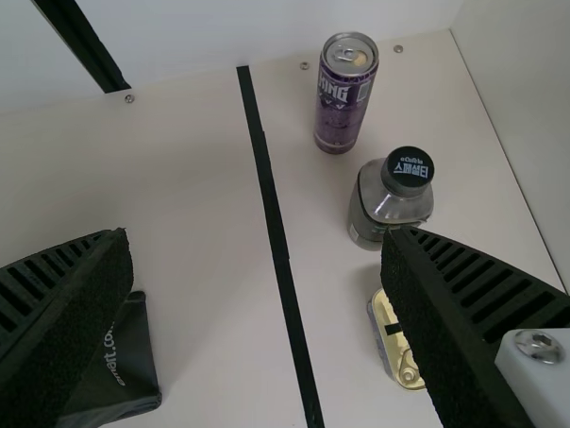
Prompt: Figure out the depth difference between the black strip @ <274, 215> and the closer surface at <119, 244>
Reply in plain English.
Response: The gap is 360 millimetres.

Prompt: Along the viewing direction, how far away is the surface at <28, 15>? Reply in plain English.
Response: 402 millimetres or so.

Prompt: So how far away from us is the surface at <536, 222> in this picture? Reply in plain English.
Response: Somewhere near 449 millimetres.

